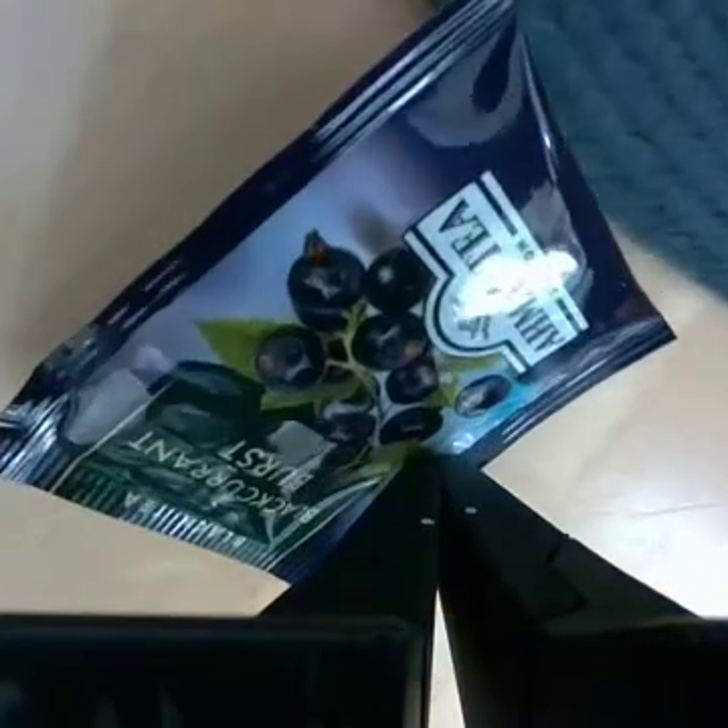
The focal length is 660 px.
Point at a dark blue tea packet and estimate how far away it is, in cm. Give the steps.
Position in the image: (397, 302)
Endpoints: (67, 499), (573, 164)
Size in the image = sqrt((573 - 67)^2 + (499 - 164)^2) = 607 px
Real size ≈ 8.0 cm
Depth = focal length * real size / size in the image = 660 * 8.0 / 607 = 8.7 cm
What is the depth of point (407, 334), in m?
0.087
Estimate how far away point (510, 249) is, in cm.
8.5
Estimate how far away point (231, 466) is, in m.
0.093
